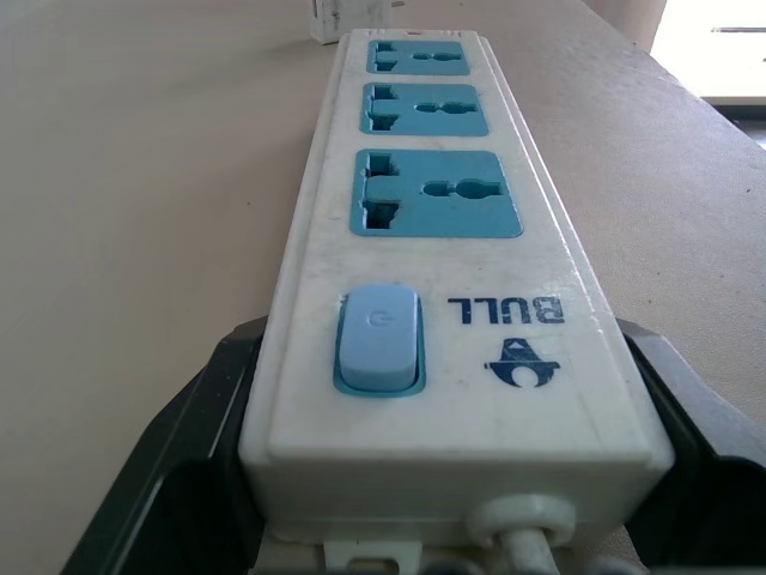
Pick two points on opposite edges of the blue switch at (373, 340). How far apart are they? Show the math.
Real size ≈ 1.1 cm
Endpoints: (340, 340), (418, 340)
Size in pixels = 418 - 340 = 78 px
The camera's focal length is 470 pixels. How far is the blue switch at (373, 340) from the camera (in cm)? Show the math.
Depth = focal length × real size / size in pixels = 470 × 1.1 / 78 = 6.6 cm
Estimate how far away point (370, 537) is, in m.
0.072
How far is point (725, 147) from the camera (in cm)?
18.3
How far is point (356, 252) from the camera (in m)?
0.083
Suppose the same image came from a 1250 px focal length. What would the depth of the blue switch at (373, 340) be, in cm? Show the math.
Depth = focal length × real size / size in pixels = 1250 × 1.1 / 78 = 17.6 cm
